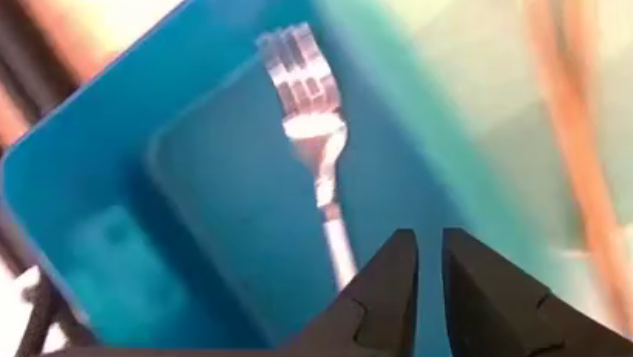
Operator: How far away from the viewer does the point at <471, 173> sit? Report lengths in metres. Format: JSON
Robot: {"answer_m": 0.194}
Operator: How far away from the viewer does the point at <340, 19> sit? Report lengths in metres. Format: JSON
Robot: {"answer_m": 0.195}
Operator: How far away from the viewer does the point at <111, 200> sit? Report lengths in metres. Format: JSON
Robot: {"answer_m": 0.211}
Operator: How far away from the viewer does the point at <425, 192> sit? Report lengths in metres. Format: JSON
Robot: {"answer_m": 0.202}
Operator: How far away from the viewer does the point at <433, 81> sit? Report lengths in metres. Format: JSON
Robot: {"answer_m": 0.190}
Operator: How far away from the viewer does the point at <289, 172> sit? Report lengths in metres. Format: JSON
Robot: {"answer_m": 0.218}
